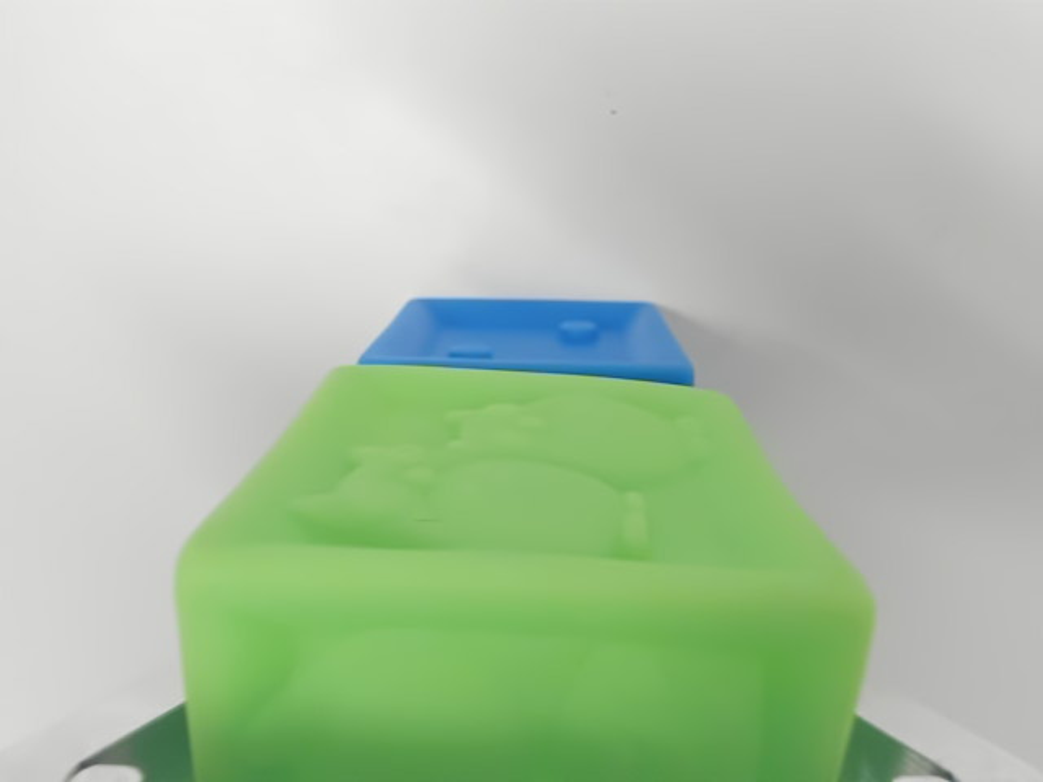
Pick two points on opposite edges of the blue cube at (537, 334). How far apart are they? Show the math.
Physical size: about 5.3 cm
Opposite edges: (389, 325), (678, 344)
Size in pixels = sqrt((678 - 389)^2 + (344 - 325)^2) = 290 px
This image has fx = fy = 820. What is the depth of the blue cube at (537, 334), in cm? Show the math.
Depth = focal length * physical size / size in pixels = 820 * 5.3 / 290 = 15.0 cm
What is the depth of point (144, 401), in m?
0.18
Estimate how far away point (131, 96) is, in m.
0.17
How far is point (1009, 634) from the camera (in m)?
0.20
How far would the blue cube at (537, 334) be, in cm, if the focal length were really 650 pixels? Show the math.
Depth = focal length * physical size / size in pixels = 650 * 5.3 / 290 = 11.9 cm
